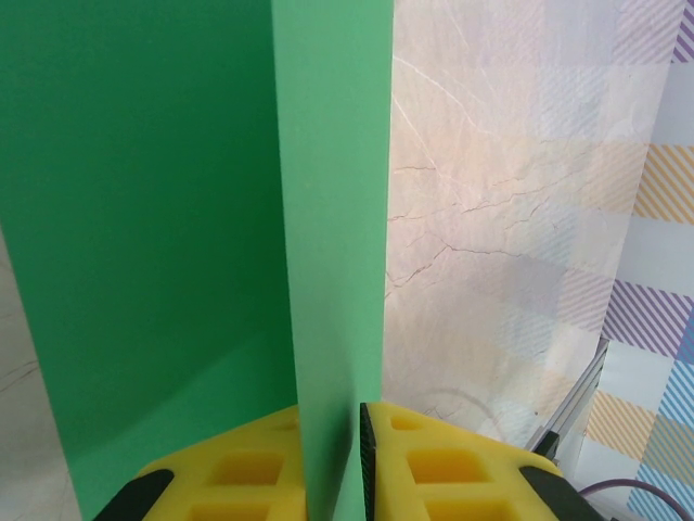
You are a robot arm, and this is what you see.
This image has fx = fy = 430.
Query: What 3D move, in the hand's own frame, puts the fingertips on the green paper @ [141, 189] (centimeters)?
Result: left by 3.9 cm, up by 4.9 cm, forward by 1.1 cm
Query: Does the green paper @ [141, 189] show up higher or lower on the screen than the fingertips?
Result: higher
